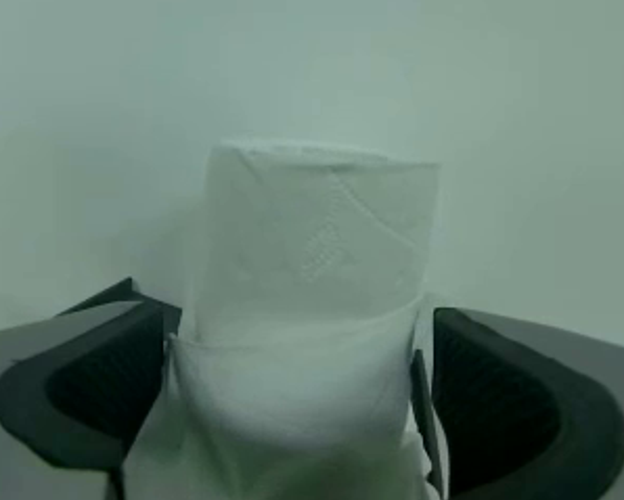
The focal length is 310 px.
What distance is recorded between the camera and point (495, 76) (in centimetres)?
12.3

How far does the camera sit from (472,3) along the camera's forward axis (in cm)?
11.2

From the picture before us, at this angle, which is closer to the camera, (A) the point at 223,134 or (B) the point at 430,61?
(B) the point at 430,61

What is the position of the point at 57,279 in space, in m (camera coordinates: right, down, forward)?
(-0.194, 0.034, 0.208)

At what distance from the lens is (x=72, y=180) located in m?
0.180

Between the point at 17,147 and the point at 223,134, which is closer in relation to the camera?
the point at 223,134

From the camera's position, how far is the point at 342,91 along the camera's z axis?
0.447 ft

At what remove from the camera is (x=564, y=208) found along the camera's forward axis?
0.136 metres

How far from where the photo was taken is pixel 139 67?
0.148m

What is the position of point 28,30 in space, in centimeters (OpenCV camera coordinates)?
(-22.8, -15.8, 15.3)

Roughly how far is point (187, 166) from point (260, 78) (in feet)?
0.207

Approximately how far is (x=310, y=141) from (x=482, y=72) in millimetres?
90

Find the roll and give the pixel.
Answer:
(317,247)

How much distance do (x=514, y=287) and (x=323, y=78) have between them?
142 millimetres

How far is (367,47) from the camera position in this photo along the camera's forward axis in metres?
0.128

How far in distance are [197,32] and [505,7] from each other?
0.533 feet

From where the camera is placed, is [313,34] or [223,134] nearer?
[313,34]

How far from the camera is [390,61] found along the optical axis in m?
0.128
